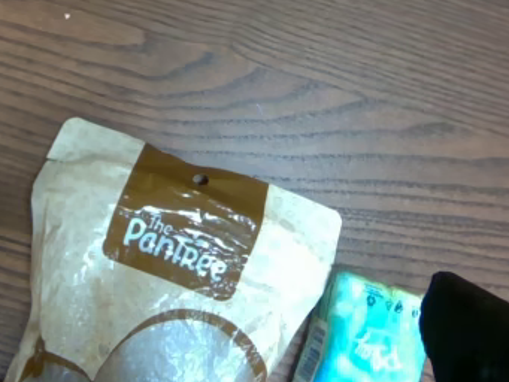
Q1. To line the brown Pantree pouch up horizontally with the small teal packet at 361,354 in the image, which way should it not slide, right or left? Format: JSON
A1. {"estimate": "left"}

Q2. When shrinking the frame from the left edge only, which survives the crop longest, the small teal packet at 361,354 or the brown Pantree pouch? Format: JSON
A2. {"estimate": "the small teal packet"}

